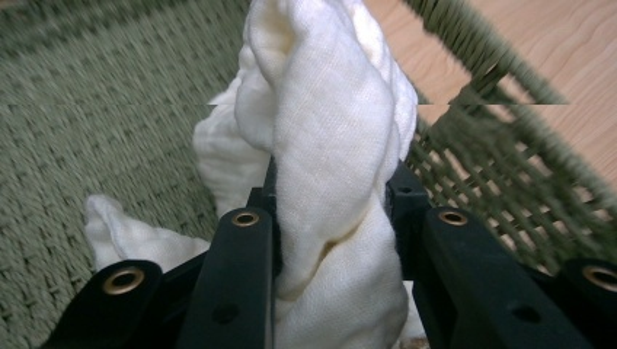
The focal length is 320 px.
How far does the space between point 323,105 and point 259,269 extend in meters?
0.04

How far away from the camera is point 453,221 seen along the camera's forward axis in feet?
0.25

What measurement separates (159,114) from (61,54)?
80 millimetres

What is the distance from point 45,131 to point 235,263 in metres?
0.20

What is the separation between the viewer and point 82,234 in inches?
6.72

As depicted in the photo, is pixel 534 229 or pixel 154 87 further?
pixel 154 87

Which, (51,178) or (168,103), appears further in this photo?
(168,103)

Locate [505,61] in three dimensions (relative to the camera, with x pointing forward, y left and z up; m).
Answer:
(0.107, -0.067, 0.039)

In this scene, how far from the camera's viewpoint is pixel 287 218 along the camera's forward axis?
0.08m

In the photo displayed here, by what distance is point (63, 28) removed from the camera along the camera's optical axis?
0.22 meters

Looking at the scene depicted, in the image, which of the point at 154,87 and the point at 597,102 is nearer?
the point at 154,87

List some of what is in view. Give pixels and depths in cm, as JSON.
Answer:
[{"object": "white cloth", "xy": [331, 137], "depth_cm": 7.9}]

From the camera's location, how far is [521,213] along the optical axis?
0.13m

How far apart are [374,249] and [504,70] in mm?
81

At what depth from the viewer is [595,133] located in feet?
0.85

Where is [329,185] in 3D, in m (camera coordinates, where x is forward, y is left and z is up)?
(0.078, -0.005, -0.003)

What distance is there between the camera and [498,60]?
0.11 meters

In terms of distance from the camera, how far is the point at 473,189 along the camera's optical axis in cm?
15.1
